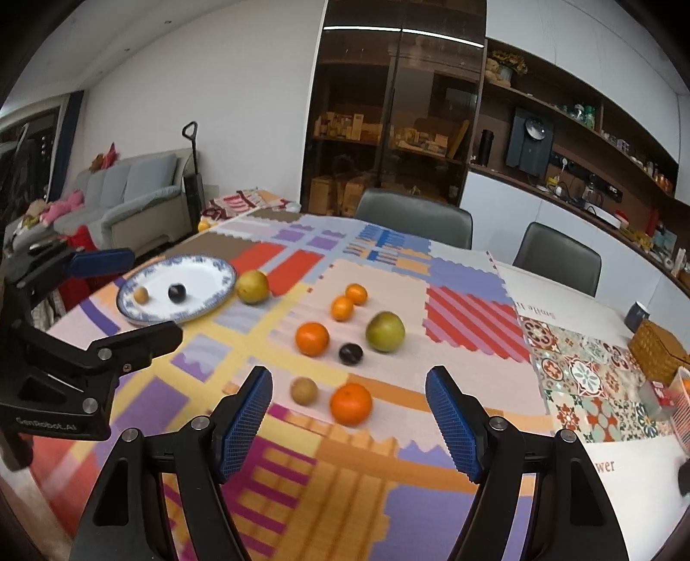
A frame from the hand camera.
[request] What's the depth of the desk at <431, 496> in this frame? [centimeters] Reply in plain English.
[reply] Relative to the camera, the desk at <431, 496> sits at a depth of 17.5 centimeters.
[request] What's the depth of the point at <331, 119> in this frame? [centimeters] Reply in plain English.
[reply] Relative to the camera, the point at <331, 119> sits at a depth of 122.4 centimeters.
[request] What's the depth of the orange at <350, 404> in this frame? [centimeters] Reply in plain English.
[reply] Relative to the camera, the orange at <350, 404> sits at a depth of 22.3 centimeters.
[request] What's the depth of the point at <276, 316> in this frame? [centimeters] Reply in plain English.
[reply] Relative to the camera, the point at <276, 316> sits at a depth of 35.8 centimeters.
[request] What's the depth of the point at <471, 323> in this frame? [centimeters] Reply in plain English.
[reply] Relative to the camera, the point at <471, 323> sits at a depth of 40.3 centimeters.
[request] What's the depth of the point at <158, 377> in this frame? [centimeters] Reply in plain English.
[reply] Relative to the camera, the point at <158, 377> sits at a depth of 23.3 centimeters.
